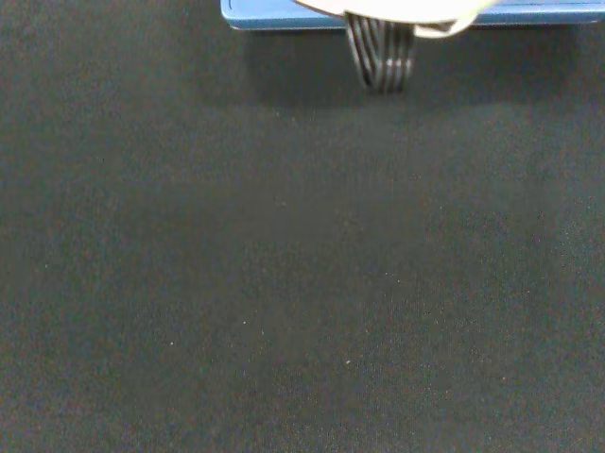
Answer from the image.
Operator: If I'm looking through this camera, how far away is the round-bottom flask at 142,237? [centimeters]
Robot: Not found.
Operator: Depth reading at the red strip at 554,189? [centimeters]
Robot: Red strip not visible.
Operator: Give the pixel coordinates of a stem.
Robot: Can't see any stem.
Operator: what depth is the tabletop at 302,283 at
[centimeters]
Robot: 23.6
